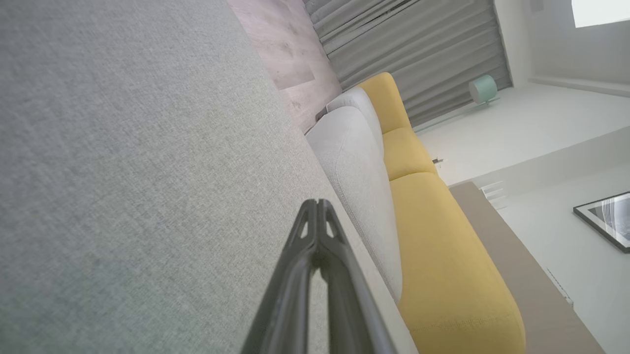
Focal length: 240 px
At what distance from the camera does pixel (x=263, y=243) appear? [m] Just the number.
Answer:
0.20
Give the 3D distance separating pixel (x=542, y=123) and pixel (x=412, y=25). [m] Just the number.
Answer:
1.91
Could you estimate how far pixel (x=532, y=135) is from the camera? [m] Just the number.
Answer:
1.90
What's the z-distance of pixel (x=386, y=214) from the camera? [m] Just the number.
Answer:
0.91
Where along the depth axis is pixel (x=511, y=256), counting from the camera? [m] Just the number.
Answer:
1.15
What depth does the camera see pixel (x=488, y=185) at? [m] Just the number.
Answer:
1.80
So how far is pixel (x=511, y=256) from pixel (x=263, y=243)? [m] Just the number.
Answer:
1.42
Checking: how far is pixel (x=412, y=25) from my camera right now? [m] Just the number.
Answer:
2.95
